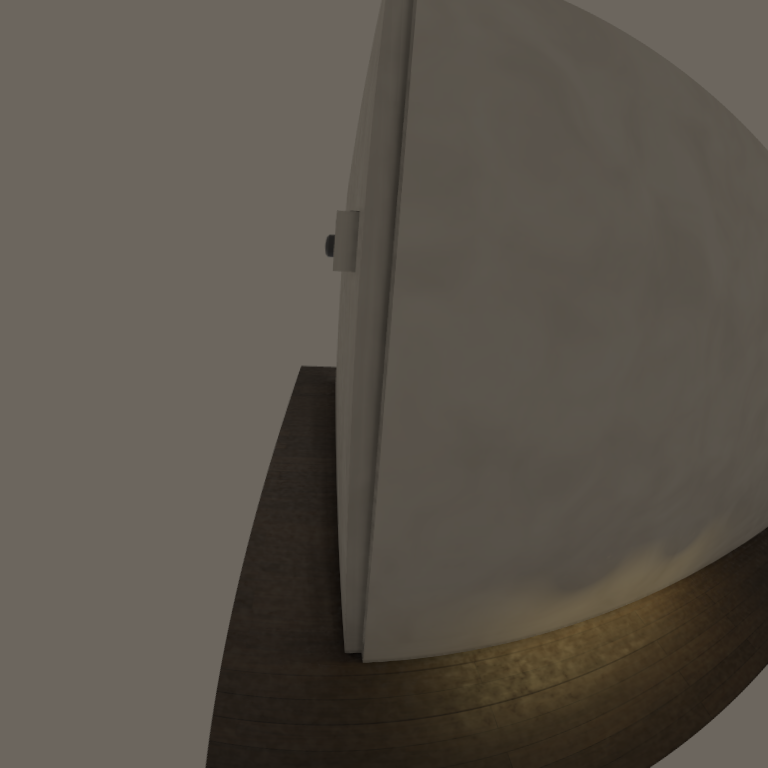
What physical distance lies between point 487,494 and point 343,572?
2.542 ft

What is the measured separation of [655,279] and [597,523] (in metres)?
0.96

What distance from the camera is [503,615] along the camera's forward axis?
1.33 m

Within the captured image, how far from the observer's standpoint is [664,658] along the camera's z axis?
3.698ft

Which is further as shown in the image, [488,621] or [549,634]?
[549,634]

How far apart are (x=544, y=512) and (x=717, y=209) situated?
4.525 ft

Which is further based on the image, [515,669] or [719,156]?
[515,669]

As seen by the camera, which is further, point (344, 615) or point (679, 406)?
point (344, 615)

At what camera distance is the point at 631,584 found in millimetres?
1479

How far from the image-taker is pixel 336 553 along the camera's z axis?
6.765 feet

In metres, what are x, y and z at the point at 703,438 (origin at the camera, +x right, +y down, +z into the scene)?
(1.477, 0.252, 1.190)

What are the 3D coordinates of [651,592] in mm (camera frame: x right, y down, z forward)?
(1726, 1345, 1593)

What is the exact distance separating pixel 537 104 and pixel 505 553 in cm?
146.2

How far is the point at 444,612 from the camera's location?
1256 mm

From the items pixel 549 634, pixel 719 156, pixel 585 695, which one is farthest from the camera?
pixel 549 634

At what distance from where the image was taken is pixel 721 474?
132.7 cm

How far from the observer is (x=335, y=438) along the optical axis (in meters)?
3.57

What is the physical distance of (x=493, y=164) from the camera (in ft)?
2.48

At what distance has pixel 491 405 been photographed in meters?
0.97

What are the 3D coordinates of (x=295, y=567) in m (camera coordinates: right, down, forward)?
(-0.525, 1.089, 1.905)

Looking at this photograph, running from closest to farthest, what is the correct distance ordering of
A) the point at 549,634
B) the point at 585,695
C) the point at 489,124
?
1. the point at 489,124
2. the point at 585,695
3. the point at 549,634

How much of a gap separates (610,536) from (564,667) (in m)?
0.76

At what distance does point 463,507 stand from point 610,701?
140.4 centimetres
